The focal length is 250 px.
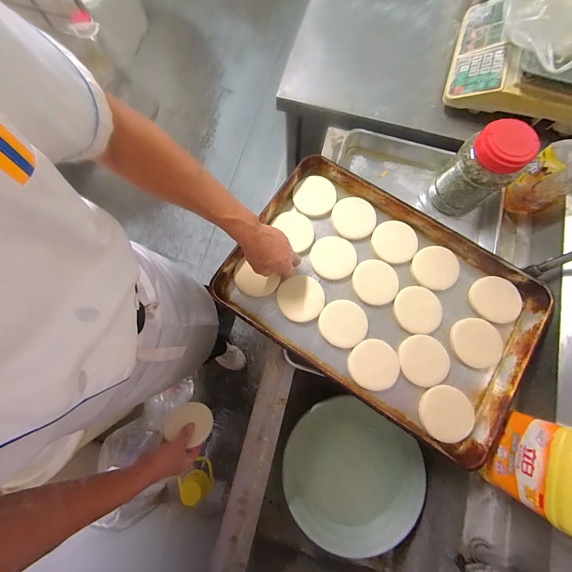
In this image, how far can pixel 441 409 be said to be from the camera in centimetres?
50.0

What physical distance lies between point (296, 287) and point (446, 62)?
33.51 inches

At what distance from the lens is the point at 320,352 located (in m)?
0.540

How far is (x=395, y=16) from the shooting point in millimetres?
791

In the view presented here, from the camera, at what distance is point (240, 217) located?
399 millimetres

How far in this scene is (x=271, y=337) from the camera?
1.619 feet

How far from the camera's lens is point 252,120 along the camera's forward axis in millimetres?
1638

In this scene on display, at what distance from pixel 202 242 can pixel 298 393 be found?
41.59 inches

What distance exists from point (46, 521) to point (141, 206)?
147.8 cm

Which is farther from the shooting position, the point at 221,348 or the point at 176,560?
the point at 221,348

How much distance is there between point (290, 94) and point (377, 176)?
1.070 ft

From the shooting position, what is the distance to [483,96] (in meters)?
0.650

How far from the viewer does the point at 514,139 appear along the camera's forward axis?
1.696 ft

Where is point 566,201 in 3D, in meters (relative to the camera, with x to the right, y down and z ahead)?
(0.670, -0.201, 0.602)

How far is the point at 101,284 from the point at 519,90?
3.257ft

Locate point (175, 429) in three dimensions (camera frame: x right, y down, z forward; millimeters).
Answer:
(-244, 316, 558)

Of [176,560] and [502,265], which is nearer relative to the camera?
[502,265]

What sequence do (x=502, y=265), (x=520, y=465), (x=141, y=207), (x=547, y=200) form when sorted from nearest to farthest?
(x=520, y=465), (x=502, y=265), (x=547, y=200), (x=141, y=207)

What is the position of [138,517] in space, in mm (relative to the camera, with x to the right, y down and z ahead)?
(-539, 844, 923)

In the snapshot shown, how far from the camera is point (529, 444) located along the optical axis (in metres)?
0.450

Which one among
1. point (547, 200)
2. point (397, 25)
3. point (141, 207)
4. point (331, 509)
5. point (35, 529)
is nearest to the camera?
point (35, 529)

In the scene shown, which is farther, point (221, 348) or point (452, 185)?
point (221, 348)

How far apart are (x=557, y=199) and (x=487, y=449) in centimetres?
59.9
